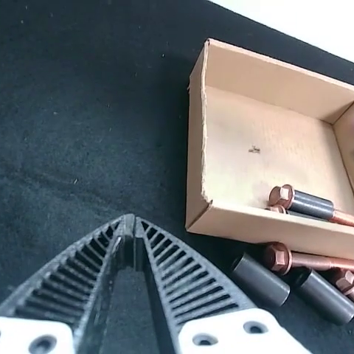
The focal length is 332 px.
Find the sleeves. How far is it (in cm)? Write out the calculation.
Position in the image: (261, 279)
Edge pixels: (234, 263), (284, 301)
Span in pixels = sqrt((284 - 234)^2 + (301 - 263)^2) = 63 px
Actual span: about 4.8 cm
Depth = focal length * actual span / span in pixels = 332 * 4.8 / 63 = 25.3 cm
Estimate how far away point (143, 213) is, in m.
0.284
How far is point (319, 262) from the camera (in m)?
0.296
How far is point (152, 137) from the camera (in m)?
0.338
